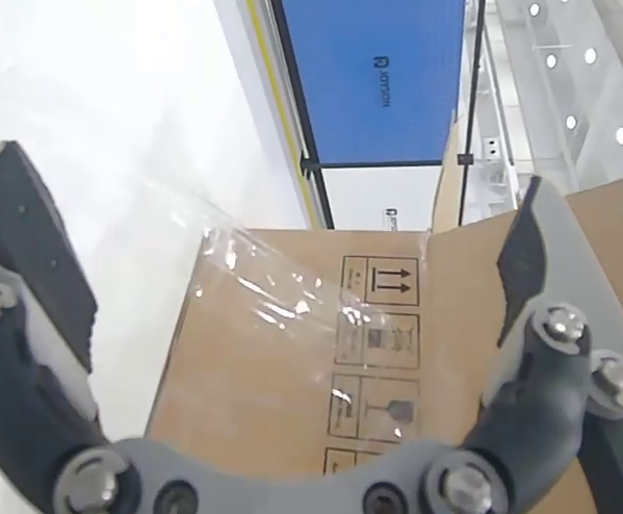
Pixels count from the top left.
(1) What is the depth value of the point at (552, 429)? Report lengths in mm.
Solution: 73
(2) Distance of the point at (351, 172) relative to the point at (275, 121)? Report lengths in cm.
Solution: 85
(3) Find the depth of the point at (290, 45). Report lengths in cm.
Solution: 264
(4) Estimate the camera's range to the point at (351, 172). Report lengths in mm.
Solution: 3609
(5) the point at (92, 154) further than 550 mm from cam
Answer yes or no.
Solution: no
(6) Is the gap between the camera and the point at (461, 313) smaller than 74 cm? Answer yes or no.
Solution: yes
